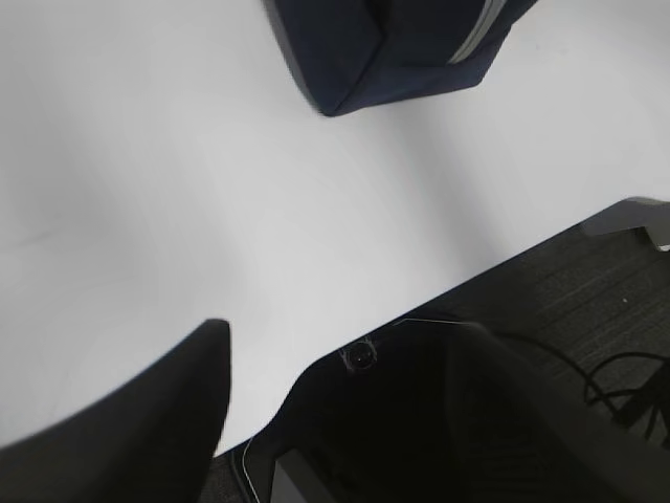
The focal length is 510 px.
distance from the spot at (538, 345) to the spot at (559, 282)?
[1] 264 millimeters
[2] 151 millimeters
2
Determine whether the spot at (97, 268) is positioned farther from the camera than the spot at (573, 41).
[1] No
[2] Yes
1
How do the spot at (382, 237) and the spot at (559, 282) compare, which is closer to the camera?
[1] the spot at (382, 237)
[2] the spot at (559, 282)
1
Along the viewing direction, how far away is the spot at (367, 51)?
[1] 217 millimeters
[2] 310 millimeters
2
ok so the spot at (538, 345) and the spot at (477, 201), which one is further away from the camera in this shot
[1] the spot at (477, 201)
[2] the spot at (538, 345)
2
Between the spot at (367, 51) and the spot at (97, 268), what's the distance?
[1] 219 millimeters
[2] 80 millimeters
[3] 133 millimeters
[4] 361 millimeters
1
